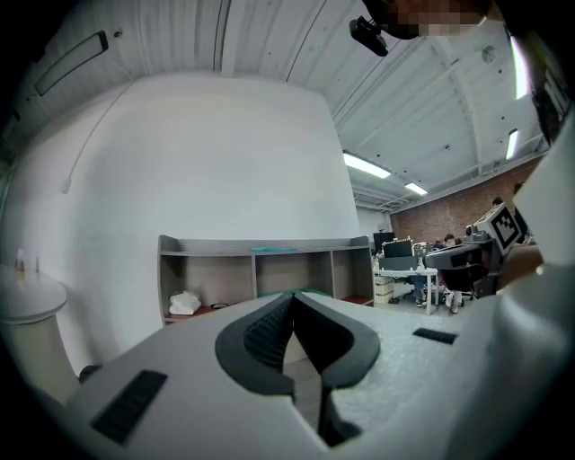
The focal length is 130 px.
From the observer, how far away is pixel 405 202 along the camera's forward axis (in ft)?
14.060

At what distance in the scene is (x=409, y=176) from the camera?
2752mm

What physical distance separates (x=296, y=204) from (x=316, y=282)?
398 mm

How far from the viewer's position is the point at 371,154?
2.124m

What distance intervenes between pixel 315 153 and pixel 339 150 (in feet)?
0.813

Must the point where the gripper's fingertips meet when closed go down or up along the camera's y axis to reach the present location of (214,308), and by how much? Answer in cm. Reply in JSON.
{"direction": "down", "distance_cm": 24.1}

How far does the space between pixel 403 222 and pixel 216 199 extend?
6312 mm

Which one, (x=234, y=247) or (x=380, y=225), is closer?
(x=234, y=247)

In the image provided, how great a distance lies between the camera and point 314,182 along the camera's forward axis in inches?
29.43

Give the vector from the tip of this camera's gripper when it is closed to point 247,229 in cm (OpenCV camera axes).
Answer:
(-18.8, -4.8, 45.6)

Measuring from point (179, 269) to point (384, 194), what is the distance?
185.95 inches

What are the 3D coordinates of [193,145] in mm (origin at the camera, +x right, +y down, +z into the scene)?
(-486, -418, 540)

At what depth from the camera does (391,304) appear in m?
2.296

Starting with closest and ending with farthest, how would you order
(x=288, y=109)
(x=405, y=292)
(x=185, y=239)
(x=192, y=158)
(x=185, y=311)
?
(x=185, y=311) → (x=185, y=239) → (x=192, y=158) → (x=288, y=109) → (x=405, y=292)

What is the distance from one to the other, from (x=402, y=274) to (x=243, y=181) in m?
2.875

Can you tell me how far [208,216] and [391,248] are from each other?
300.9 cm

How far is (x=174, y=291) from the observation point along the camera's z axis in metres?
0.376

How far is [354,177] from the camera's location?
2904 mm

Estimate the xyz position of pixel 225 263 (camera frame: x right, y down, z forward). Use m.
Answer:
(-0.259, 0.143, 0.506)

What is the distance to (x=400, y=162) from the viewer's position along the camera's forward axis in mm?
2241

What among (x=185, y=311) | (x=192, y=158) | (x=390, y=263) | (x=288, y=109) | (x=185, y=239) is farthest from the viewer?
(x=390, y=263)

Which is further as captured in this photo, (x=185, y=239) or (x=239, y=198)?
(x=239, y=198)

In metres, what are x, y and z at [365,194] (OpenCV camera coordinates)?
(2.094, -0.937, 3.418)

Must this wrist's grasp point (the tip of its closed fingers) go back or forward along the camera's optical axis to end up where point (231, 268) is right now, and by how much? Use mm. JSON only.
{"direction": "forward", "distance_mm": 401}

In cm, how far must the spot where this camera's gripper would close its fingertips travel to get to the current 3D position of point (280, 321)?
3.5

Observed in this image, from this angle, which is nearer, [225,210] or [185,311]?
[185,311]

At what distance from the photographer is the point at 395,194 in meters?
3.753
